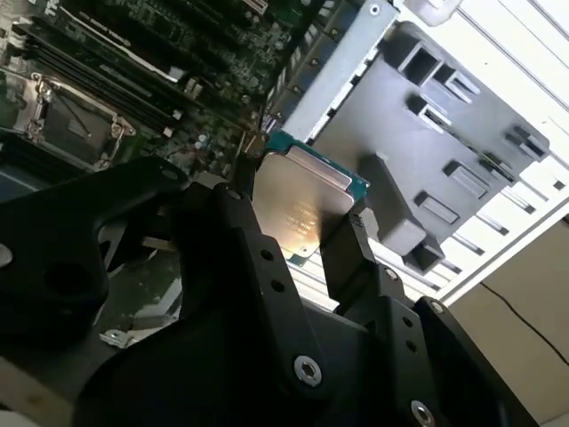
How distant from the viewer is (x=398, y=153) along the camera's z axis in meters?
0.389

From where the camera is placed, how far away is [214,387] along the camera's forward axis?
0.202ft

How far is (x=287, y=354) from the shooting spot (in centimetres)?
6.3

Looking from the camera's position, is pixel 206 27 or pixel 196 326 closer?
pixel 196 326

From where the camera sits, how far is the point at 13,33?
0.986ft

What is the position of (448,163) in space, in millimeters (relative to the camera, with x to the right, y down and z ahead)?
(185, -56, 394)

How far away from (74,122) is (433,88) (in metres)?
0.365

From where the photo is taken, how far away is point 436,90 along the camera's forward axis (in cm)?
35.1

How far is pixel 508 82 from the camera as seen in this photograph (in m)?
0.357

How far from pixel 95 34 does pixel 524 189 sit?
469mm

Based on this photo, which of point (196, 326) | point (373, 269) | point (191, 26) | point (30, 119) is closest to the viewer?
point (196, 326)

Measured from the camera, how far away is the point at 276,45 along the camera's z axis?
31.6 cm

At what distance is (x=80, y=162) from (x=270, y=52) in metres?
0.236

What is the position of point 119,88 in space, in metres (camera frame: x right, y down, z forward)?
(-0.158, -0.120, 0.336)

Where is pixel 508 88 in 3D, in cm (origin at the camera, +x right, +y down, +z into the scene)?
(23.3, -12.9, 36.0)

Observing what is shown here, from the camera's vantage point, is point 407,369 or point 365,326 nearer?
point 407,369

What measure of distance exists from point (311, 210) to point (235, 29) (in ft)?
0.774

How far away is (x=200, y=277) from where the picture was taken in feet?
0.312

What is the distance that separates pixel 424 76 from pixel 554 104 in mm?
170

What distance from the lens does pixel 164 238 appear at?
0.335 ft

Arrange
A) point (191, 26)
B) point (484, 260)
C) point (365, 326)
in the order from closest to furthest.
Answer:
point (365, 326) < point (191, 26) < point (484, 260)

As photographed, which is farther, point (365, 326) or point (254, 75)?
point (254, 75)

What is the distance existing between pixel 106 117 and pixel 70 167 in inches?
3.07
